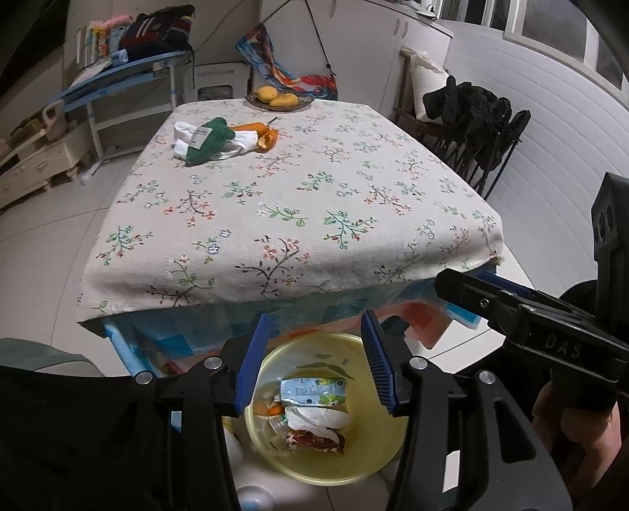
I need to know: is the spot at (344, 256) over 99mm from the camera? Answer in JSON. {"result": true}
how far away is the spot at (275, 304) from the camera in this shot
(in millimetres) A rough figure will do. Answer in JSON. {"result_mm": 229}
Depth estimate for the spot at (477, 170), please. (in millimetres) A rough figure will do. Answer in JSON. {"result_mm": 1012}
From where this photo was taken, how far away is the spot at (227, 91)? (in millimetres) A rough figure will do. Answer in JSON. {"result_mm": 1013}
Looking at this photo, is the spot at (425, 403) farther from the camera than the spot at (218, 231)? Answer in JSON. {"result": false}
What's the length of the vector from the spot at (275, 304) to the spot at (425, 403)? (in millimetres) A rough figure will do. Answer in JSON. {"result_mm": 187}
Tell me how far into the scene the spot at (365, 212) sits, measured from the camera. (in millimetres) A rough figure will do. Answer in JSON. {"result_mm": 227}
